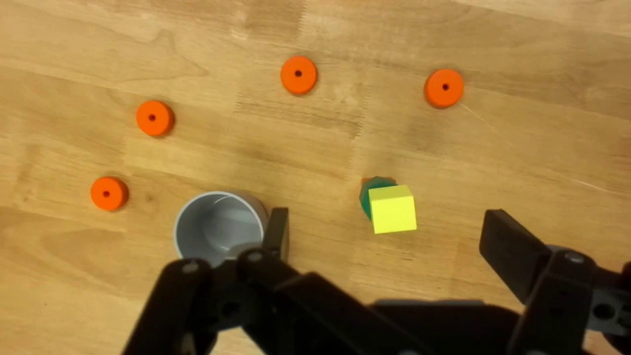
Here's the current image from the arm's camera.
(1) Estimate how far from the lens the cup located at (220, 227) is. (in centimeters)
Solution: I'd say 39.5 cm.
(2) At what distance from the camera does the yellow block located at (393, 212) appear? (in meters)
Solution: About 0.291 m from the camera.
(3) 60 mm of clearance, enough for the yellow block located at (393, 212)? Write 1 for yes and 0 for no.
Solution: 1
